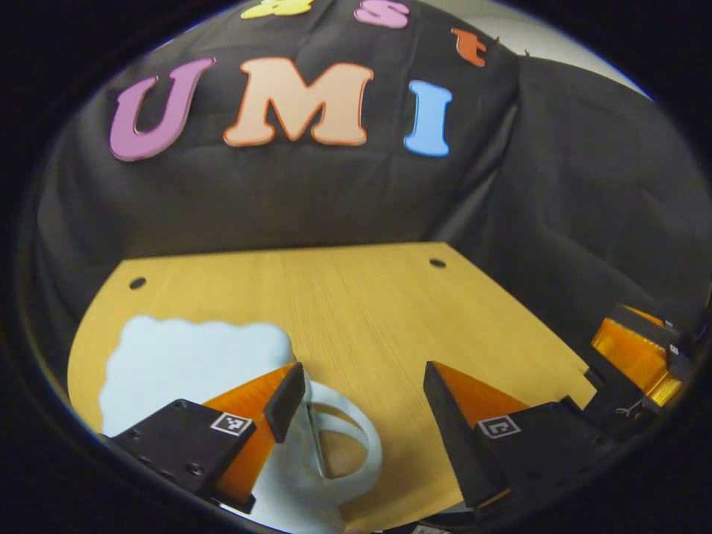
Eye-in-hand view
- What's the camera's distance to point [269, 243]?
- 0.63 m.
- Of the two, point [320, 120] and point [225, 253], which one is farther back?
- Point [225, 253].
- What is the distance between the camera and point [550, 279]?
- 0.67 m.
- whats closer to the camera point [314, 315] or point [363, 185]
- Point [314, 315].
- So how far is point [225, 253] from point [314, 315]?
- 0.36 m.
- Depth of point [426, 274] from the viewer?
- 0.63 m.
